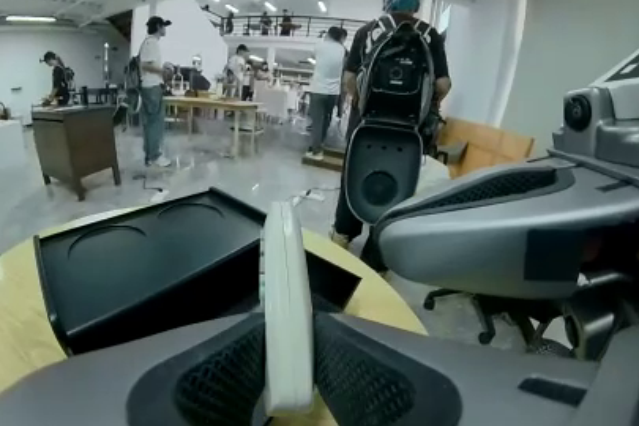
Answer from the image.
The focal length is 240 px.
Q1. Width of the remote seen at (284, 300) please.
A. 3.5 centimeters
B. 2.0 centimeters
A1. B. 2.0 centimeters

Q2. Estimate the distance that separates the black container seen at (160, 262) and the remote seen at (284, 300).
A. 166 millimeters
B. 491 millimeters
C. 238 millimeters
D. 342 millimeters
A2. A. 166 millimeters

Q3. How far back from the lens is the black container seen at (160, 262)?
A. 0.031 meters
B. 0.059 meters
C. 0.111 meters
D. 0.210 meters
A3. D. 0.210 meters

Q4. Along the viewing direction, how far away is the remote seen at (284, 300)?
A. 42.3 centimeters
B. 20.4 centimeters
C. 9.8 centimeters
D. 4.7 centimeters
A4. C. 9.8 centimeters

